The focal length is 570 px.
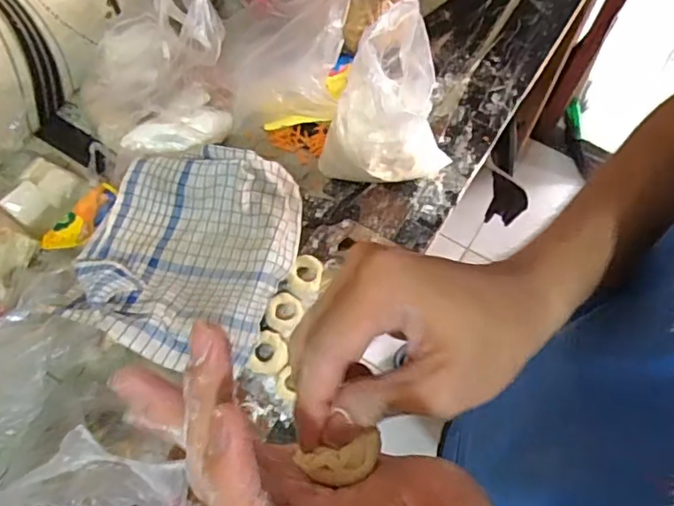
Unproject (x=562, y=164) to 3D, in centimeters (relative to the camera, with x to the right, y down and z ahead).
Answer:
(61.8, -24.3, 155.3)

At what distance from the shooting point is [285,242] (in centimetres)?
67.0

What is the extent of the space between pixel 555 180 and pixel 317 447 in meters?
1.428

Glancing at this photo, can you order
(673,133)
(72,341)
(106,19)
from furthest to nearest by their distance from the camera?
1. (106,19)
2. (72,341)
3. (673,133)

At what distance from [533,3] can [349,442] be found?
0.836 meters

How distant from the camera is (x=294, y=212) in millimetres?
689

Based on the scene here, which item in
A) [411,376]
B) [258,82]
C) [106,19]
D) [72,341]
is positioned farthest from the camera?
[106,19]

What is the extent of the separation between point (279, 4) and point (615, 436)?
0.709 meters

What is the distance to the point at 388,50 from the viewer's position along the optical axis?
712 mm

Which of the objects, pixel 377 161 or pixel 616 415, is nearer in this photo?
pixel 616 415

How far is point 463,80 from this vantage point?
827 millimetres

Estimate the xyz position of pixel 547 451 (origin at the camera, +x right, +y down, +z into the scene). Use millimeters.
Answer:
(111, 105, 302)

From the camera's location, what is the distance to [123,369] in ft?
2.395

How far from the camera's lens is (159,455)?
0.630 meters

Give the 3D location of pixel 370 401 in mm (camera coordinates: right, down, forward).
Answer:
(14, 63, 244)

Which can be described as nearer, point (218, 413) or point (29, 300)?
point (218, 413)

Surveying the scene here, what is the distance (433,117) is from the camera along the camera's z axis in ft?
2.649

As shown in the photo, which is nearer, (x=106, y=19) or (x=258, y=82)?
(x=258, y=82)

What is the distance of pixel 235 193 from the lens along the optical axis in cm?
65.6

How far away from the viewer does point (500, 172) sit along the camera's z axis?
3.973 feet

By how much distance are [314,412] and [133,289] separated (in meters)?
0.437

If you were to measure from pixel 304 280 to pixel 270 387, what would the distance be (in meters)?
0.134

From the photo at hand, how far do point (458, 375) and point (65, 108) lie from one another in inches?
31.09
